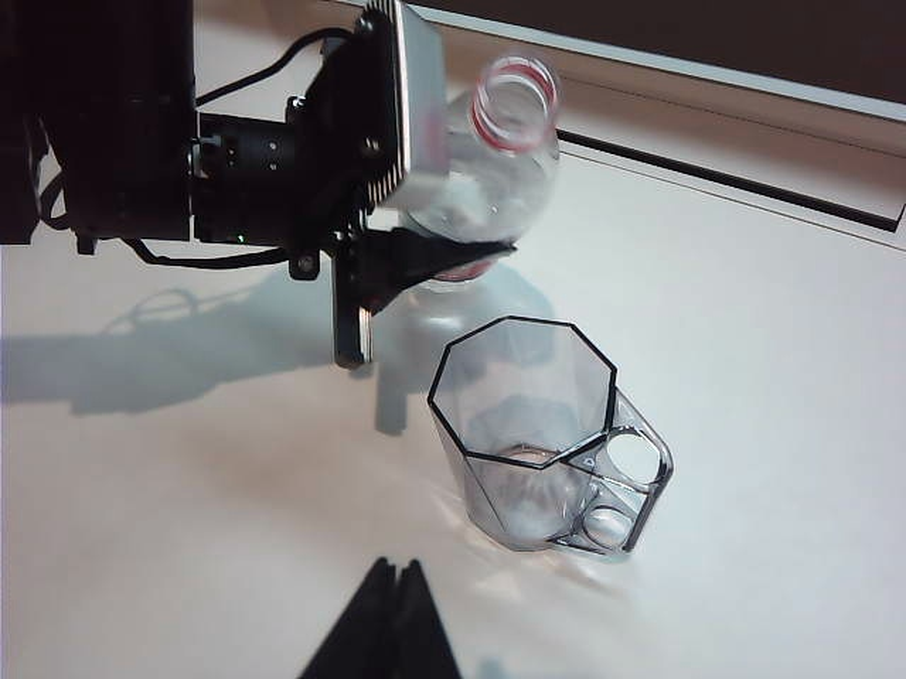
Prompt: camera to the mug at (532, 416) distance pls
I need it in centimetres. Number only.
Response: 34.5

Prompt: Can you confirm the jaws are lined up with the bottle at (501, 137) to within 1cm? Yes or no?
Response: no

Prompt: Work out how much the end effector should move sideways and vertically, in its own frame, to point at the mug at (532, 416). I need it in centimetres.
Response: right: 4.3, then down: 13.5

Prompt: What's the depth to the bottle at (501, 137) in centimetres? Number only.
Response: 25.3

